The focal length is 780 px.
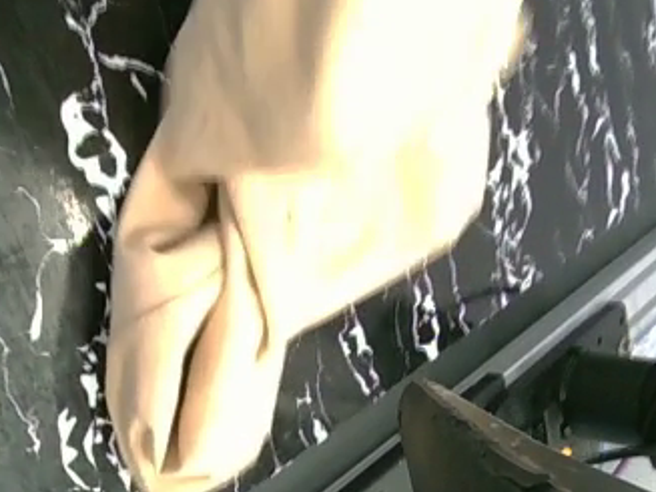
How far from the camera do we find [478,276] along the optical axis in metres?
0.525

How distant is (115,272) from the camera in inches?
11.86

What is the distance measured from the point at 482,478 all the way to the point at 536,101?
498 millimetres

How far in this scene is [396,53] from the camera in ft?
0.848

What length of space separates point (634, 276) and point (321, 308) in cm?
41.6

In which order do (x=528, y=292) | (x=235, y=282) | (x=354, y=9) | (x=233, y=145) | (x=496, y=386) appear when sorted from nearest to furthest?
(x=354, y=9)
(x=233, y=145)
(x=235, y=282)
(x=496, y=386)
(x=528, y=292)

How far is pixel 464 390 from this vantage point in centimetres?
52.0

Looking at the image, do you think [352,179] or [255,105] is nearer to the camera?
[255,105]

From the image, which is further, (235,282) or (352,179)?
(352,179)

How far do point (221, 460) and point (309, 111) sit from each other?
0.146 m

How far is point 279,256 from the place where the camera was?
33.2 centimetres

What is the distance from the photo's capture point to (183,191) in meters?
0.323

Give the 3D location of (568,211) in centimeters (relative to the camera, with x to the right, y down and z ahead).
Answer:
(17.4, -2.4, 61.2)

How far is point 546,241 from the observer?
0.590 m

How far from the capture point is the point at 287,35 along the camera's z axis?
25.5 centimetres

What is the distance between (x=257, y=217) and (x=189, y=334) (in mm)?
54

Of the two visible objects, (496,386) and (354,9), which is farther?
(496,386)

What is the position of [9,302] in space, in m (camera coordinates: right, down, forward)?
(-0.122, 0.021, 0.284)

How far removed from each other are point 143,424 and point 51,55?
15.0 cm

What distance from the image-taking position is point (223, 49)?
0.276m

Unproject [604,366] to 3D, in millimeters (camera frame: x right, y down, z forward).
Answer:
(189, 85, 572)

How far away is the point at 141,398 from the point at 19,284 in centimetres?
6.5

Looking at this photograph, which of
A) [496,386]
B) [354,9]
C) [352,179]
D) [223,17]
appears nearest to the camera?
[354,9]
